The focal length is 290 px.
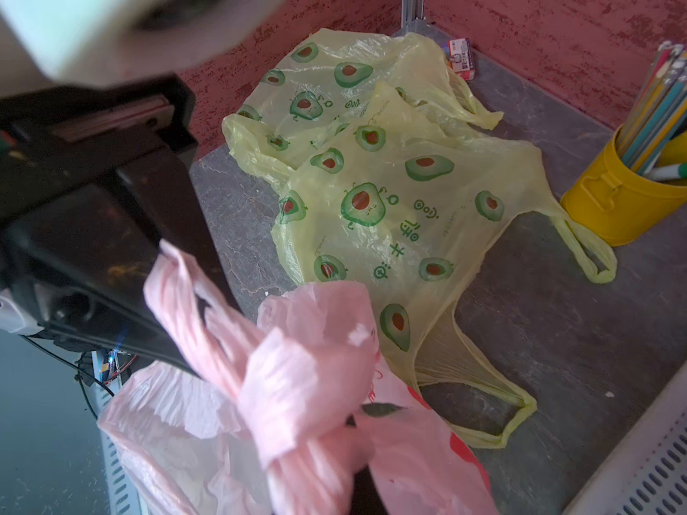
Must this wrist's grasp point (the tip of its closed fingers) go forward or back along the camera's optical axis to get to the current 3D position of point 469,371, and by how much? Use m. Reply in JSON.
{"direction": "forward", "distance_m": 0.258}

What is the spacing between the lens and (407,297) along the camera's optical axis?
0.386m

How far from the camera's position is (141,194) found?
0.078 metres

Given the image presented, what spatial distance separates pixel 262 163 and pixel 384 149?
0.186 metres

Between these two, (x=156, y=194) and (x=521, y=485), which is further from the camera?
(x=521, y=485)

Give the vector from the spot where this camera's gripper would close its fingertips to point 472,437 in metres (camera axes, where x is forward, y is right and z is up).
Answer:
(0.233, 0.145, -0.133)

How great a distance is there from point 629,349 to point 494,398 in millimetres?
155

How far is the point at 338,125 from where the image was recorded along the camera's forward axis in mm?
504

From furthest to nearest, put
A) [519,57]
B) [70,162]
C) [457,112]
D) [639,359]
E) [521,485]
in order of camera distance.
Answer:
[519,57] > [457,112] > [639,359] > [521,485] > [70,162]

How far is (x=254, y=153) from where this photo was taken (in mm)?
444

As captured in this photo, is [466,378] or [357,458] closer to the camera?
[357,458]

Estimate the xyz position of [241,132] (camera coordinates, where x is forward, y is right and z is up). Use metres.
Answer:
(0.465, -0.170, 0.194)

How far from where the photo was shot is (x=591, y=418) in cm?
32.8

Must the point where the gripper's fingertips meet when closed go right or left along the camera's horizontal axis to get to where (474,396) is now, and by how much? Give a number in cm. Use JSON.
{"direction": "right", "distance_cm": 15.7}

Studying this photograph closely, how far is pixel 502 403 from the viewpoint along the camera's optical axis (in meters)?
0.344

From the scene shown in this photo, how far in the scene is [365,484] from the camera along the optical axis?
64 millimetres

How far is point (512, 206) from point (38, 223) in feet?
1.426

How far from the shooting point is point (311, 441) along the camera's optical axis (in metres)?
0.061

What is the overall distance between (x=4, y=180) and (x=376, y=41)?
1.871 ft

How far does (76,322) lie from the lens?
90 millimetres

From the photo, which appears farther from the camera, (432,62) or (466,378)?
(432,62)

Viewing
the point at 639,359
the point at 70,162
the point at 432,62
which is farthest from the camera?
the point at 432,62

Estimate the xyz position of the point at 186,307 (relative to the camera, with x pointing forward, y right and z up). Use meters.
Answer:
(0.078, -0.044, -0.013)

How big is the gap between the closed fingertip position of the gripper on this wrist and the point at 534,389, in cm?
34.4

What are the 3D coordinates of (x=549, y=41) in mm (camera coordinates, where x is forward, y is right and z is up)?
(484, 329, 324)

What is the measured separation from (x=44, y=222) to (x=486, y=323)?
41.0 cm

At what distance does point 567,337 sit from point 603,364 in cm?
3.8
